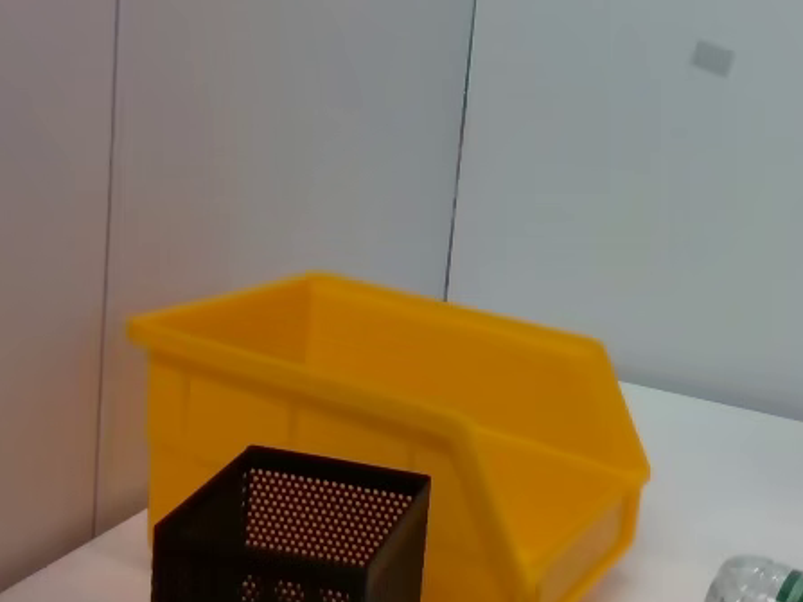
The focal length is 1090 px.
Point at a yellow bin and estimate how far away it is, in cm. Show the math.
Position in the image: (502, 408)
Edges: (150, 393), (636, 513)
Apparent size = sqrt((636 - 150)**2 + (513 - 393)**2) = 501 px
True size ~ 23.9 cm
Distance from the camera = focal length * true size / apparent size = 1090 * 23.9 / 501 = 52.0 cm
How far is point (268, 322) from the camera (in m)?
0.59
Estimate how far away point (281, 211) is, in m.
0.68
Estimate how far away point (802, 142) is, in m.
0.84
